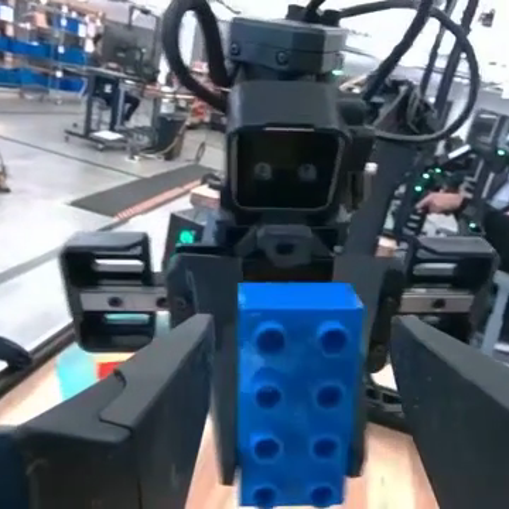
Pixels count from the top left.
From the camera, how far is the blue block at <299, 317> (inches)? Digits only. 4.2
